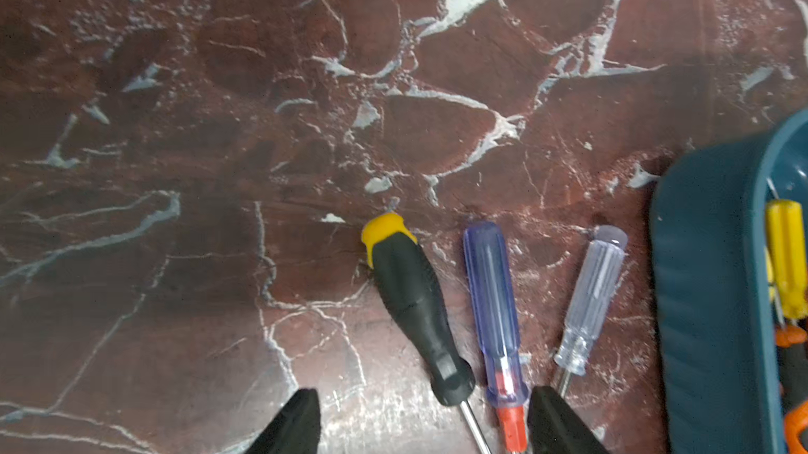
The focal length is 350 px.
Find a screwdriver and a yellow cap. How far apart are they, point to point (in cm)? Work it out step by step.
Screwdriver: at (405, 277), depth ≈ 14.7 cm
Yellow cap: at (388, 225), depth ≈ 14.9 cm
Gap across the image ≈ 2.2 cm
Depth gap = 14.9 - 14.7 = 0.2 cm
Distance = sqrt(gap across the image^2 + depth gap^2) = sqrt(2.2^2 + 0.2^2) = 2.2 cm
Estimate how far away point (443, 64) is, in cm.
17.9
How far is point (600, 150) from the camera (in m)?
0.201
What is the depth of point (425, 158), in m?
0.176
